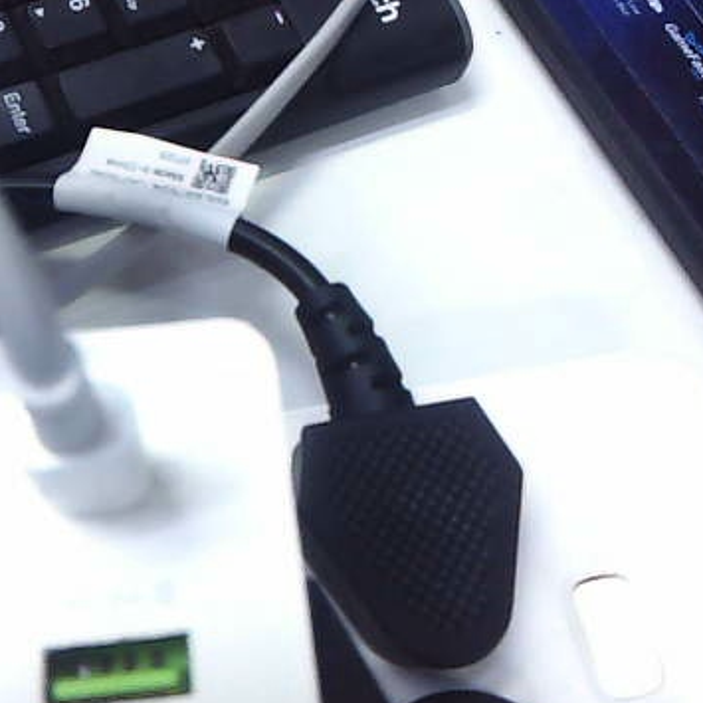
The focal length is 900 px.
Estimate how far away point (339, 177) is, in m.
0.21
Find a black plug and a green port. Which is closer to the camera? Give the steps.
Black plug: pixel (408, 490), depth ≈ 13.1 cm
Green port: pixel (113, 672), depth ≈ 8.0 cm
Depths: 8.0 < 13.1
Closer: green port
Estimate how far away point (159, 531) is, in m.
0.08
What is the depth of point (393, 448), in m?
0.13
